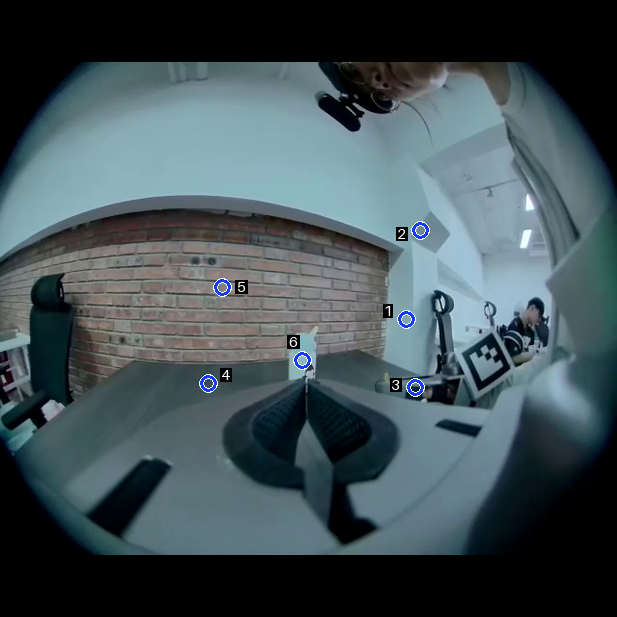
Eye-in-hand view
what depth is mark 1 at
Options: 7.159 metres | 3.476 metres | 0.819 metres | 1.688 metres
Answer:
0.819 metres
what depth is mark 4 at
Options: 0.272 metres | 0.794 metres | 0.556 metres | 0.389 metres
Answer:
0.389 metres
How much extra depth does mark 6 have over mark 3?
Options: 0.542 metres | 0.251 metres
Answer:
0.251 metres
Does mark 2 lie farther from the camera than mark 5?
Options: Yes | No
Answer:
Yes
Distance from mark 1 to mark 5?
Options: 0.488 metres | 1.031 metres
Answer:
1.031 metres
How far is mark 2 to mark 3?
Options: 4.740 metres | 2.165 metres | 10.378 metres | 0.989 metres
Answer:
0.989 metres
